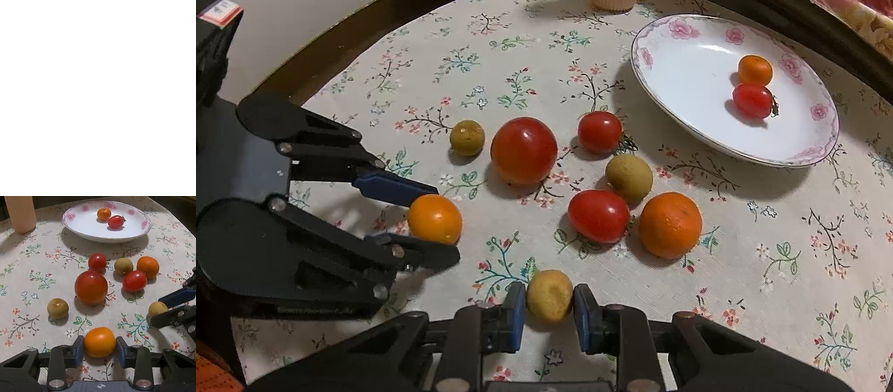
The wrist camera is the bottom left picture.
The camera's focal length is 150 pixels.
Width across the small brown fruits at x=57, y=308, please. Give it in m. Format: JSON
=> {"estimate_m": 0.026}
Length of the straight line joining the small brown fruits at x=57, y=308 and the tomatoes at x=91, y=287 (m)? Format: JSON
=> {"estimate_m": 0.046}
